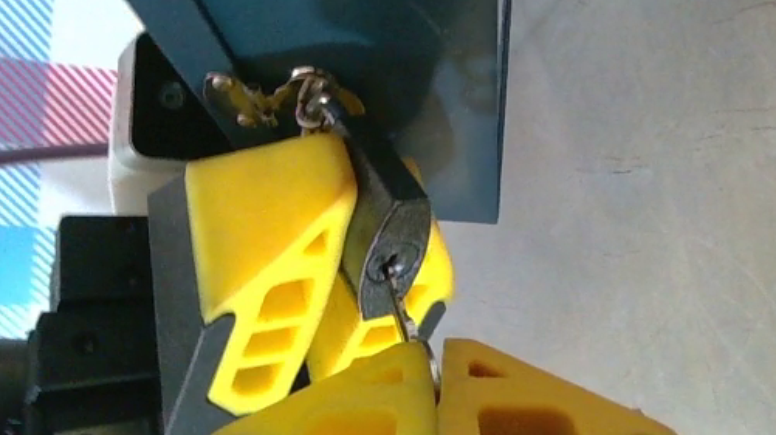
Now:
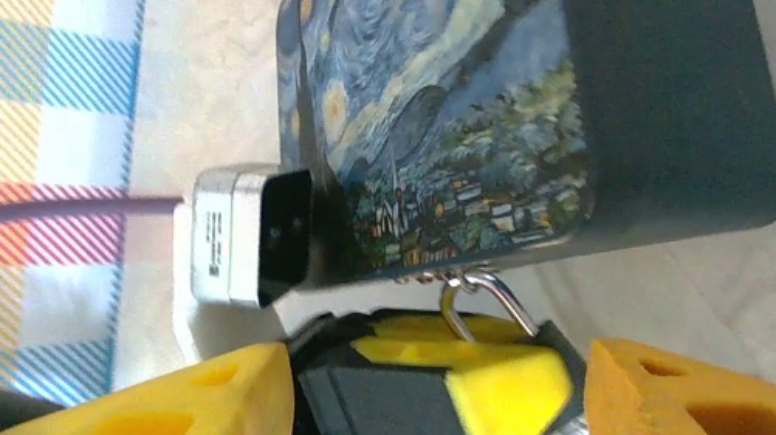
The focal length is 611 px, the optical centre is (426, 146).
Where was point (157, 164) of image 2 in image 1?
hidden
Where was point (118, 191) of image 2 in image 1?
hidden
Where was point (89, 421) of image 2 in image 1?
on the gripper
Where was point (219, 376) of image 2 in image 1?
on the gripper
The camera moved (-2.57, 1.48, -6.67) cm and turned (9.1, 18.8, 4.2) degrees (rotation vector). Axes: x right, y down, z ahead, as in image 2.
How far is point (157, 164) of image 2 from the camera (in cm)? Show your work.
Match in image 1: hidden, so can't triangulate
Depth ~ 59.3 cm
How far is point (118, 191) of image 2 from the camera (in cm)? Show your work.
Match in image 1: hidden, so can't triangulate
Depth ~ 71.8 cm
